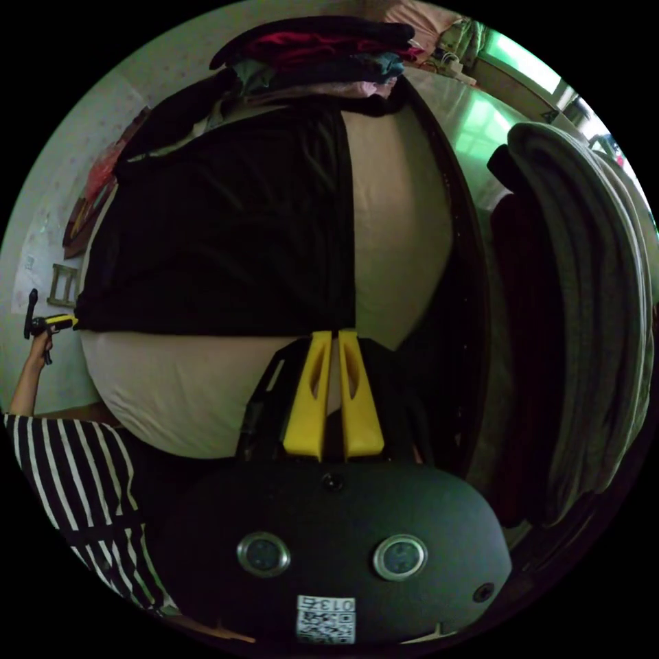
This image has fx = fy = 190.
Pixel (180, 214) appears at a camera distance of 0.25 m.
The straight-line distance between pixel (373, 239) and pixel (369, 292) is 0.07 m.
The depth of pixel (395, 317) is 0.23 m.
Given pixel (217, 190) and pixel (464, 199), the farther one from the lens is pixel (217, 190).
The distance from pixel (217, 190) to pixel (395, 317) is 0.37 m.
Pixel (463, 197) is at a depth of 0.17 m.
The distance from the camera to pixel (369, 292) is 0.23 m.
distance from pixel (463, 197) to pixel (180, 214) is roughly 0.47 m
